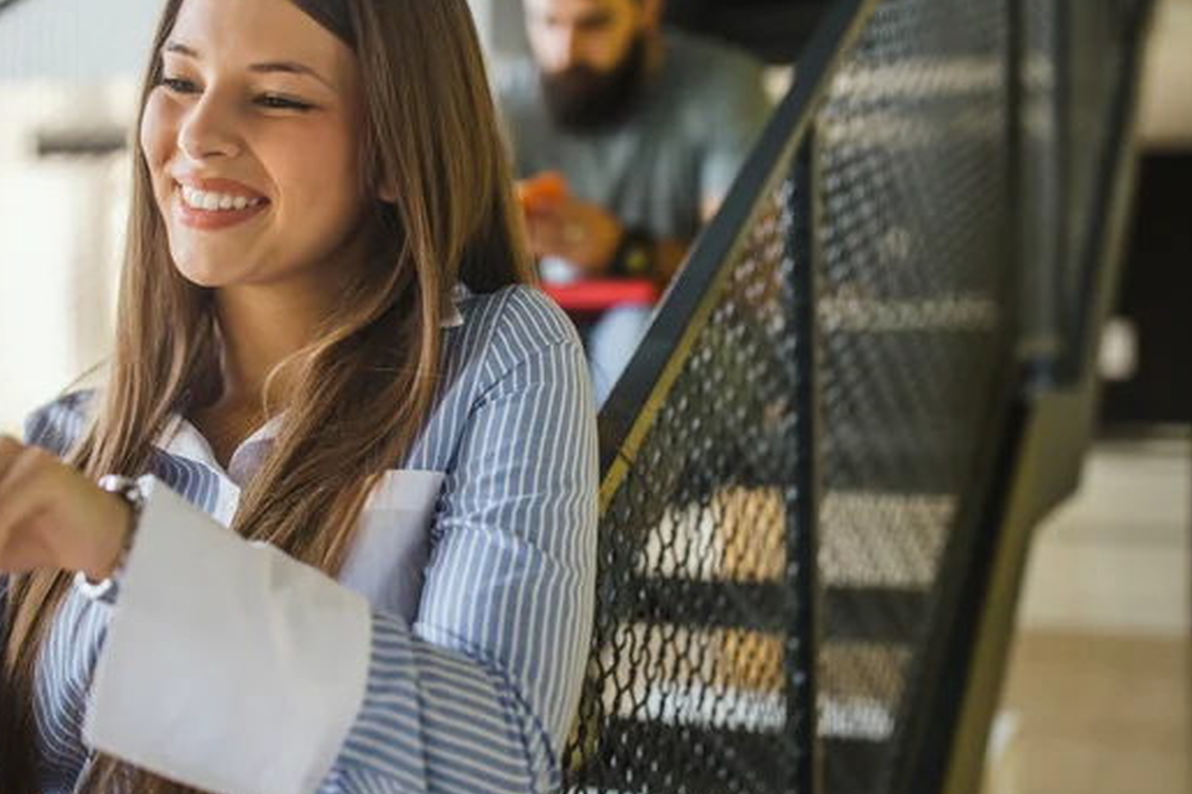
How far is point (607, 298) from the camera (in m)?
2.770
